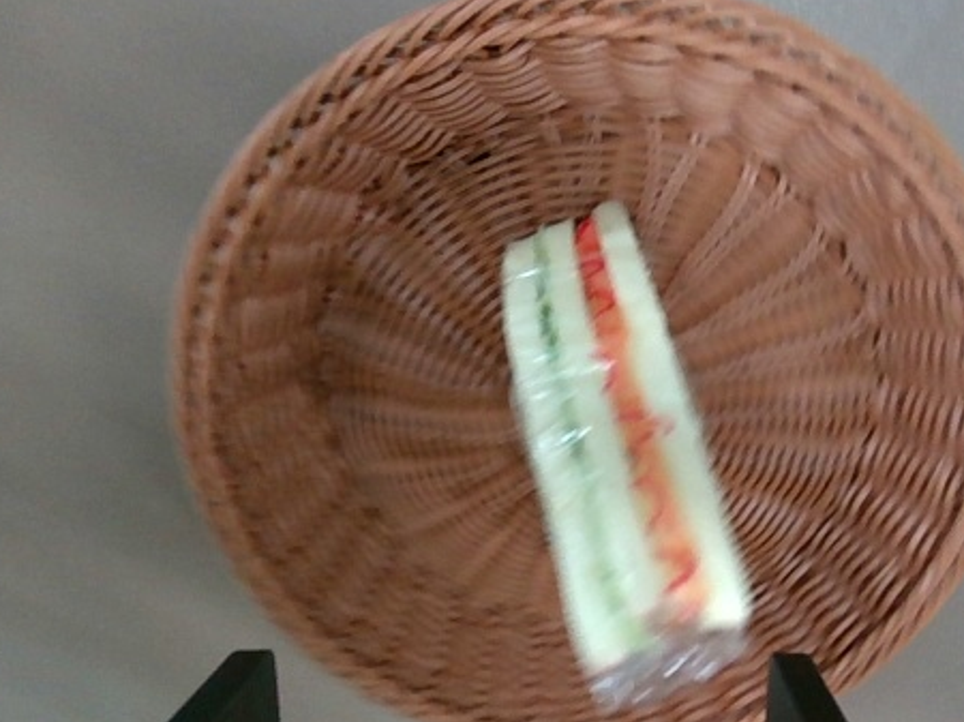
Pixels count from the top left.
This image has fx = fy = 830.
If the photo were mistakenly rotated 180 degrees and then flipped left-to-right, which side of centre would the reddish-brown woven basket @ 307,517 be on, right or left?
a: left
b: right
a: left
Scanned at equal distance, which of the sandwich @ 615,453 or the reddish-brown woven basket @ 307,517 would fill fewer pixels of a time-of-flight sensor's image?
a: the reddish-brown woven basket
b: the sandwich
b: the sandwich
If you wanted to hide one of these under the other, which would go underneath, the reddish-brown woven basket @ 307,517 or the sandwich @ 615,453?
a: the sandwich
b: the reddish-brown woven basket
a: the sandwich
